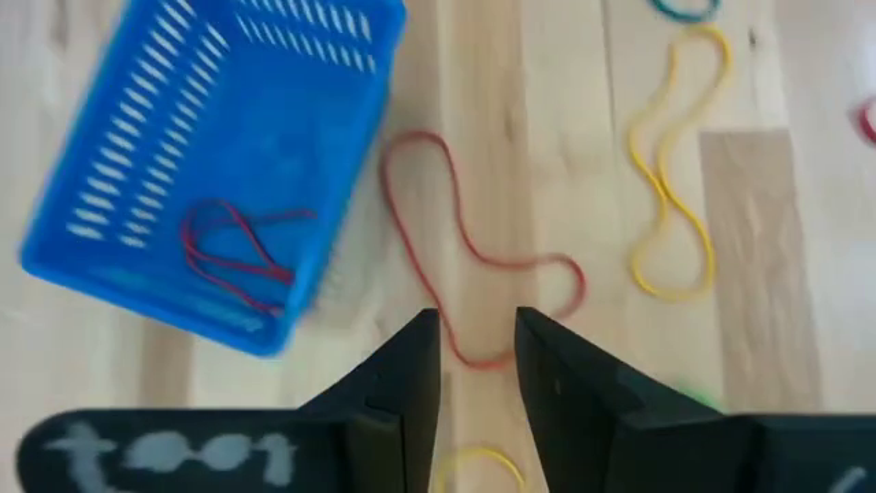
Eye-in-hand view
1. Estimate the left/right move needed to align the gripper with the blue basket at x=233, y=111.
left 12.1 centimetres
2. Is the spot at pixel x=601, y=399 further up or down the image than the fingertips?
down
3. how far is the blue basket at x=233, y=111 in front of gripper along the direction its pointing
14.9 centimetres
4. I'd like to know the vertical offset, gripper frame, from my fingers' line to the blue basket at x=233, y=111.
up 4.5 centimetres
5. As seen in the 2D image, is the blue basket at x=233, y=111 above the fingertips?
yes
